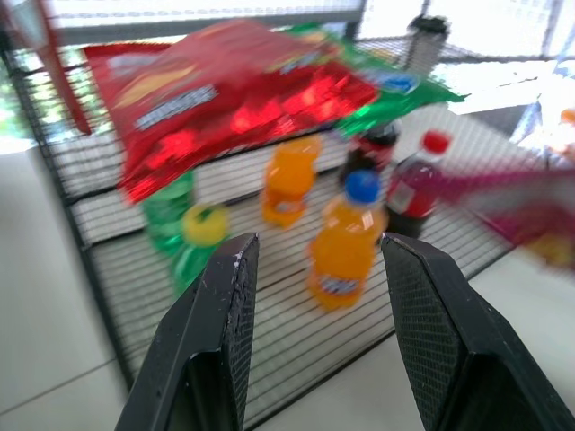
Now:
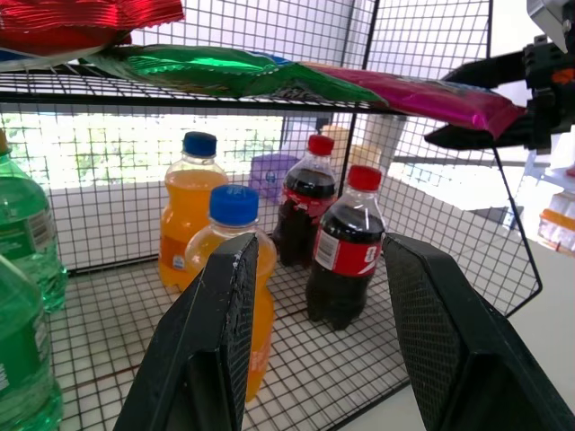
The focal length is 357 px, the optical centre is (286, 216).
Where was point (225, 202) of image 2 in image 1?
[354, 189]
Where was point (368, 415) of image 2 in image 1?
hidden
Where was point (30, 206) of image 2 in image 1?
[185, 180]
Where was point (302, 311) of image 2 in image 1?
hidden
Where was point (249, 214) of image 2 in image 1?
[369, 195]
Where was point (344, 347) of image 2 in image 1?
hidden
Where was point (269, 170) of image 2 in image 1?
hidden
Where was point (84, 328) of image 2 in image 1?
hidden
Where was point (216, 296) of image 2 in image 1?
on the gripper
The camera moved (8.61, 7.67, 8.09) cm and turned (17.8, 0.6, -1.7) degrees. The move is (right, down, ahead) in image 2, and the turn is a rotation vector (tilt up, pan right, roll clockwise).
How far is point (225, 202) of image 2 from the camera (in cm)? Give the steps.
Same point in image 1: (354, 189)
Lens distortion: small
With the camera's turn undone = (354, 189) rotated by (-17.8, -0.6, 1.7) degrees = (351, 304)
Shift in x = 351 - 225 = 126 px
Pixels from centre = 351 - 286 = 65 px
Depth = (focal length * move right - pixels from centre * move ahead) / shift = (357 * 8.61 - 65 * 8.09) / 126 = (3073.77 - 525.85) / 126 = 2547.92 / 126 = 20.2 cm
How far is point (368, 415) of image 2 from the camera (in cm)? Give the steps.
Same point in image 1: hidden, so can't triangulate
Depth by eye ≈ 25.5 cm
